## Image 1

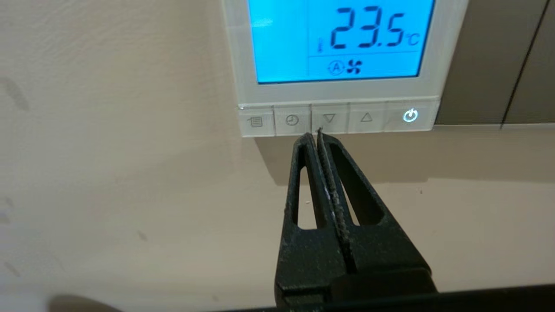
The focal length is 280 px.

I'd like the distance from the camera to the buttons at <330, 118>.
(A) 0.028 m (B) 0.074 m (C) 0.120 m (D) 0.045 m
(C)
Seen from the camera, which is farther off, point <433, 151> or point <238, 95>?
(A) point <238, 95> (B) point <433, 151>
(B)
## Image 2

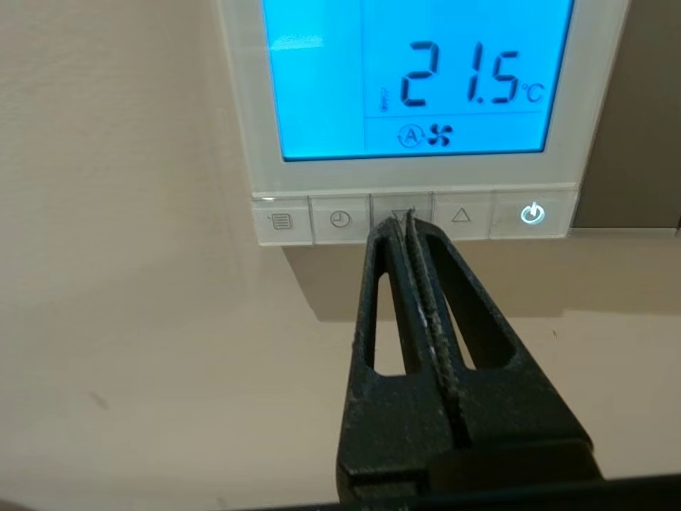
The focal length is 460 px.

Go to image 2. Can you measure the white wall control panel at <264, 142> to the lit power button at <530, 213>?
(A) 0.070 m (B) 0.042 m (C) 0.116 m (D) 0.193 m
(A)
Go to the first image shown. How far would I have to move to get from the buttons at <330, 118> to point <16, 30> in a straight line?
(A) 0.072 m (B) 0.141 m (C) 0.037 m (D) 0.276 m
(B)
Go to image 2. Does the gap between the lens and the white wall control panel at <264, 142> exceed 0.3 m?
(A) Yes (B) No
(B)
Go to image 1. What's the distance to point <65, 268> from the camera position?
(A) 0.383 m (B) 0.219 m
(B)
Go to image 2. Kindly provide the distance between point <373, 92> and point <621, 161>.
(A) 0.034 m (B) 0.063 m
(B)
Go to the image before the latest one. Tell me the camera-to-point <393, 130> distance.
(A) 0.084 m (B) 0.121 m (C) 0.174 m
(B)
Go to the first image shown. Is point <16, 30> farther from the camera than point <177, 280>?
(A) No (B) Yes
(A)
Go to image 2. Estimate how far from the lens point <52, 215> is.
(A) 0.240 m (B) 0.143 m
(B)
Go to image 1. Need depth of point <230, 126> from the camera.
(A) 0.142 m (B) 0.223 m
(A)
